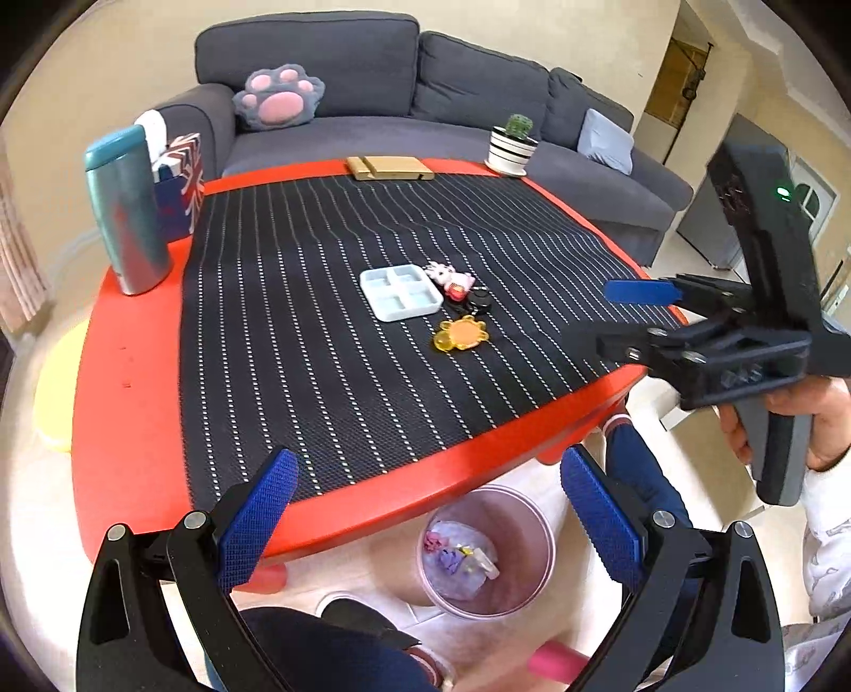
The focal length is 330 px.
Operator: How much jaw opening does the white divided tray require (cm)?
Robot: roughly 6.0 cm
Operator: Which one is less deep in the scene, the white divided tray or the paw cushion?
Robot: The white divided tray is nearer.
